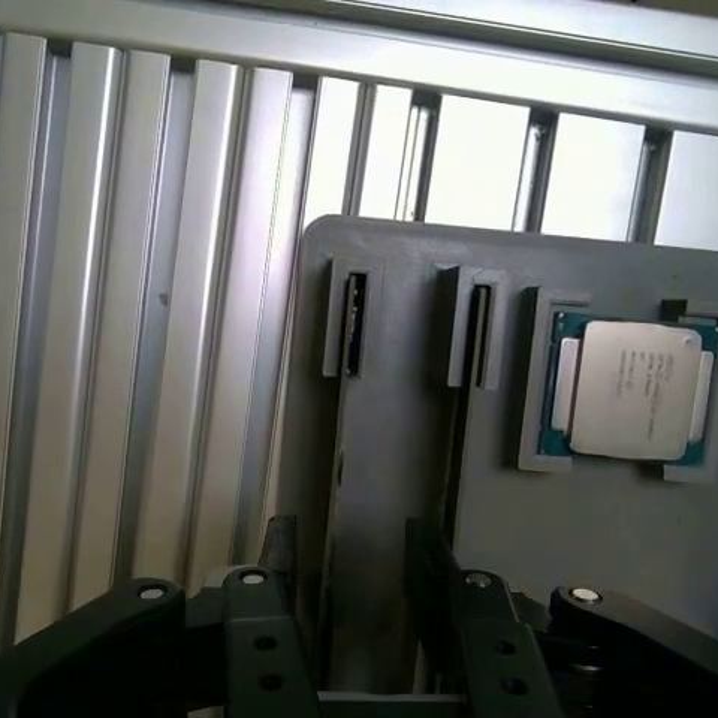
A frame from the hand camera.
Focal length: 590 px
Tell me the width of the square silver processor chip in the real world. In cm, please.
From the image, the width of the square silver processor chip is estimated at 3.8 centimeters.
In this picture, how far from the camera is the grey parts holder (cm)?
The z-distance from the camera to the grey parts holder is 19.2 centimeters.
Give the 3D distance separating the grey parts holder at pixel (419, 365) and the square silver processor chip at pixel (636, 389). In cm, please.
The direct distance between the grey parts holder at pixel (419, 365) and the square silver processor chip at pixel (636, 389) works out to 6.6 centimeters.
